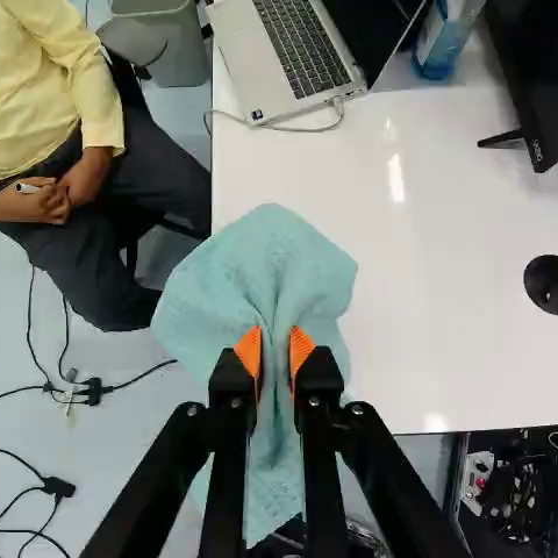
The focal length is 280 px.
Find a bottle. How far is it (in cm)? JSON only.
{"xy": [442, 44], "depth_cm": 43.6}
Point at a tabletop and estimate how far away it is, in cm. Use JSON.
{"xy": [448, 337], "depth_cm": 38.0}
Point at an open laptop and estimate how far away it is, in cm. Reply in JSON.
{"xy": [297, 64], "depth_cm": 50.2}
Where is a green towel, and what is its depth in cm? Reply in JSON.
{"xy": [279, 262], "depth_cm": 19.4}
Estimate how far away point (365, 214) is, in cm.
43.7
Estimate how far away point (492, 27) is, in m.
0.46
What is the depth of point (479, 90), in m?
0.48
